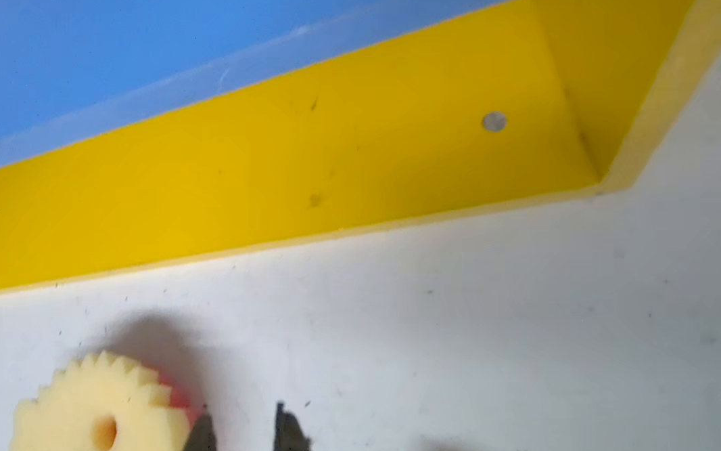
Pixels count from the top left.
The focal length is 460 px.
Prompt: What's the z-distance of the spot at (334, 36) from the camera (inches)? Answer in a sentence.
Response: The estimated depth of the spot at (334, 36) from the camera is 4.2 in.

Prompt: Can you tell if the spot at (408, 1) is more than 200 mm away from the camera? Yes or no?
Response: No.

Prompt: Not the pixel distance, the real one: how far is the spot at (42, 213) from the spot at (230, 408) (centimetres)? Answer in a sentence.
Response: The distance of the spot at (42, 213) from the spot at (230, 408) is about 19.0 cm.

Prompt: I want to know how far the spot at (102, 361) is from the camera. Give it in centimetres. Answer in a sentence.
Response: From the viewpoint of this photo, the spot at (102, 361) is 21.0 cm away.

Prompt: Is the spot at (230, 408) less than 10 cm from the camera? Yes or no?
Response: No.

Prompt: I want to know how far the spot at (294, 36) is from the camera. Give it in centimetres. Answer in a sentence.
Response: The estimated depth of the spot at (294, 36) from the camera is 10.5 cm.

